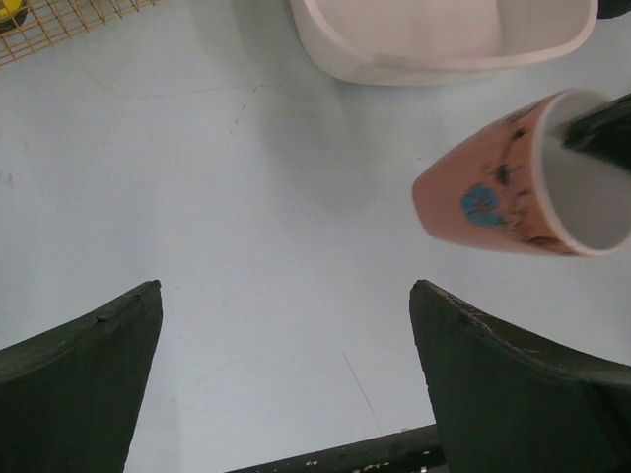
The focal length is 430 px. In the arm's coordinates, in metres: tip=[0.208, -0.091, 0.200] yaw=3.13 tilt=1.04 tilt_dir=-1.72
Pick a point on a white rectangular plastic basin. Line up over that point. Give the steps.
White rectangular plastic basin: at (427, 36)
Spot straight below the gripper: (235, 298)
Error right in the picture: about 0.185 m
Error up in the picture: about 0.253 m
Picture right, in the arm's axes = (cos(yaw), sin(yaw)) = (cos(3.13), sin(3.13)) = (-1.000, 0.012)
Picture up, in the arm's axes = (-sin(yaw), cos(yaw)) = (-0.012, -1.000)
Move = error right * picture right + error up * picture up = 0.185 * (-1.000, 0.012) + 0.253 * (-0.012, -1.000) = (-0.188, -0.251) m
Target = tip + move = (0.208, -0.091) + (-0.188, -0.251) = (0.020, -0.342) m
Distance to move = sqrt((-0.188)^2 + (-0.251)^2) = 0.314 m
Lined up before moving (within 0.02 m)? 0.314 >= 0.02, so no
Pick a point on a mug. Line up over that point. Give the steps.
Mug: at (521, 196)
Spot straight below the gripper: (235, 298)
Error right in the picture: about 0.116 m
Error up in the picture: about 0.043 m
Picture right, in the arm's axes = (cos(yaw), sin(yaw)) = (cos(3.13), sin(3.13)) = (-1.000, 0.012)
Picture up, in the arm's axes = (-sin(yaw), cos(yaw)) = (-0.012, -1.000)
Move = error right * picture right + error up * picture up = 0.116 * (-1.000, 0.012) + 0.043 * (-0.012, -1.000) = (-0.117, -0.042) m
Target = tip + move = (0.208, -0.091) + (-0.117, -0.042) = (0.091, -0.133) m
Distance to move = sqrt((-0.117)^2 + (-0.042)^2) = 0.124 m
Lined up before moving (within 0.02 m)? 0.124 >= 0.02, so no
